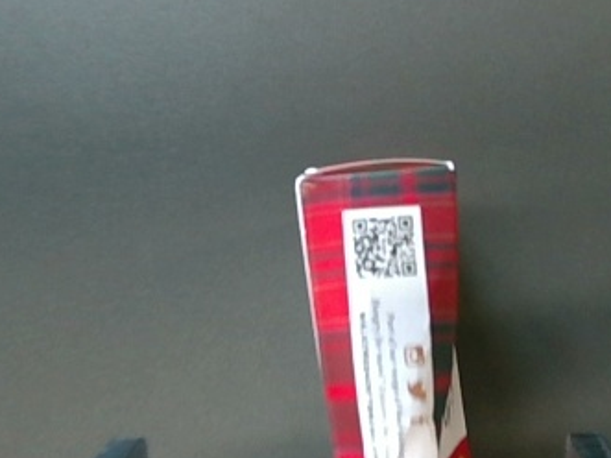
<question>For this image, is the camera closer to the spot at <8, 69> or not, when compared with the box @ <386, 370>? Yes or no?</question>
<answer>No.</answer>
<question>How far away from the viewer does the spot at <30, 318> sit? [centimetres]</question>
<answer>Somewhere near 29.7 centimetres.</answer>
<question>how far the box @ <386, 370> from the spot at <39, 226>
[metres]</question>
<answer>Around 0.182 metres, point to point.</answer>
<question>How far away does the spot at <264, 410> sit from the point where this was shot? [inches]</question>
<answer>Roughly 11.1 inches.</answer>
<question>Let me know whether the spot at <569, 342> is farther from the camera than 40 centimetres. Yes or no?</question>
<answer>No.</answer>
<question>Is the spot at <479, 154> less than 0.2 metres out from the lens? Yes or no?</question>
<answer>No.</answer>
